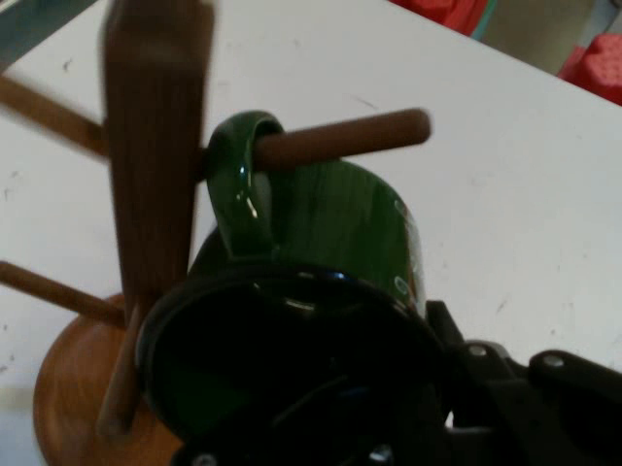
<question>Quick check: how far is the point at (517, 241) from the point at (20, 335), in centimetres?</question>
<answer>about 39.7 centimetres</answer>
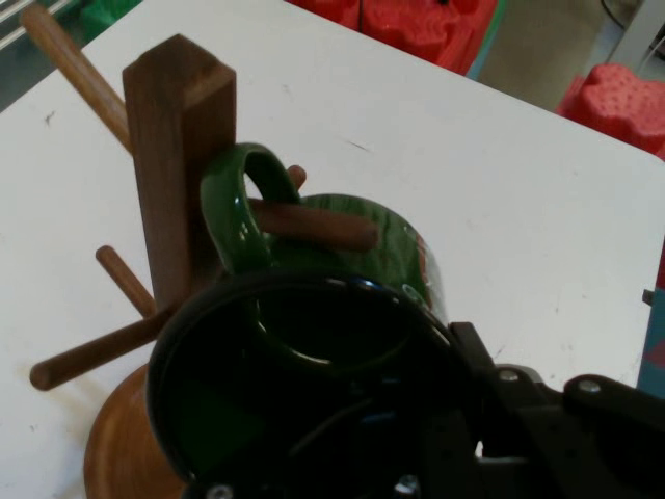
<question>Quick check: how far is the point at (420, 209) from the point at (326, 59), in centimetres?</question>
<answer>about 21.7 centimetres</answer>
